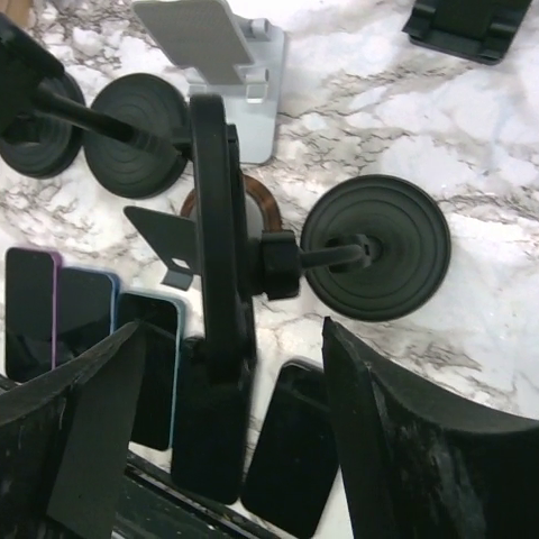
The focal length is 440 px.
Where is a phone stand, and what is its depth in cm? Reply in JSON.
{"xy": [231, 56], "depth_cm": 29.9}
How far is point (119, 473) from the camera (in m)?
0.12
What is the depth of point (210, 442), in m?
0.40
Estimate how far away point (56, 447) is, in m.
0.08
